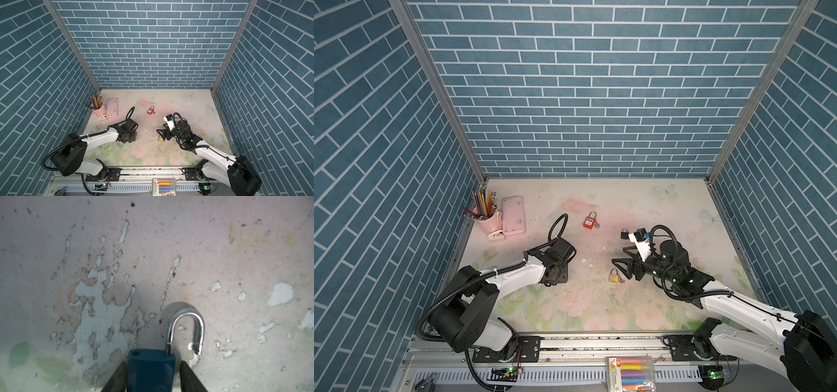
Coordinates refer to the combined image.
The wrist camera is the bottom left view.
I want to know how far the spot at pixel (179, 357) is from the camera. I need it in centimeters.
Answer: Approx. 9.7cm.
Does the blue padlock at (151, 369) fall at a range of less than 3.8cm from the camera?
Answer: No.
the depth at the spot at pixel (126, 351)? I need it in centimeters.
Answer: Approx. 9.6cm.
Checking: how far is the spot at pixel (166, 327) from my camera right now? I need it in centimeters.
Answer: Approx. 9.4cm.
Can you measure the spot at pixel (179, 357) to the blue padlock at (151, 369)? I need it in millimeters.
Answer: Approx. 29mm.
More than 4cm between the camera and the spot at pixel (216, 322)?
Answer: Yes.
